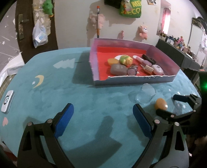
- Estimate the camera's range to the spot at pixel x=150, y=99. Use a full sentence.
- Relative to the camera, the spot at pixel x=150, y=99 sits at a depth of 160 mm.
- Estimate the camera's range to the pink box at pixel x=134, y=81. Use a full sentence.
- Relative to the camera, the pink box at pixel x=134, y=81 sits at a depth of 195 mm.
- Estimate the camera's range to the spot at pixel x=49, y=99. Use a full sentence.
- Relative to the camera, the spot at pixel x=49, y=99 sits at a depth of 162 mm.
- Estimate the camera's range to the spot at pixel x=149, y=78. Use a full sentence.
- Relative to the camera, the spot at pixel x=149, y=78 sits at a depth of 188 mm.
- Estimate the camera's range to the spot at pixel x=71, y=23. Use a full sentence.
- Relative to the camera, the spot at pixel x=71, y=23 sits at a depth of 889 mm.
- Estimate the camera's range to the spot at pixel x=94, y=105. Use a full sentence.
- Relative to the camera, the spot at pixel x=94, y=105 sits at a depth of 164 mm.
